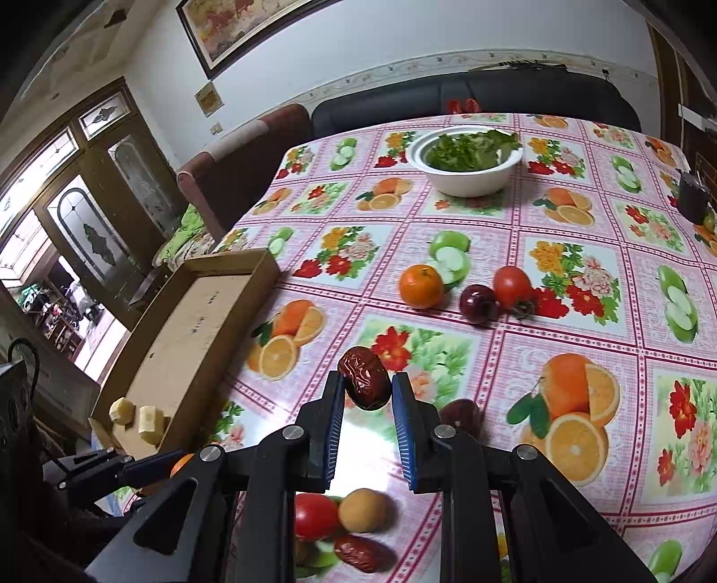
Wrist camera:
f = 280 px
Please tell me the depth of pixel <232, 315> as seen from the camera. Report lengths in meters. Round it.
0.25 meters
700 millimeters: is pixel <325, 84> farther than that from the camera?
yes
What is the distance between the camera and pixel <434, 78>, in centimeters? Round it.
103 centimeters
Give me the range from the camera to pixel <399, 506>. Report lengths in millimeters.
132 millimeters
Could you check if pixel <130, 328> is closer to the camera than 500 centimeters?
yes
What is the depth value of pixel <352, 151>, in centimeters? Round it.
45 centimeters
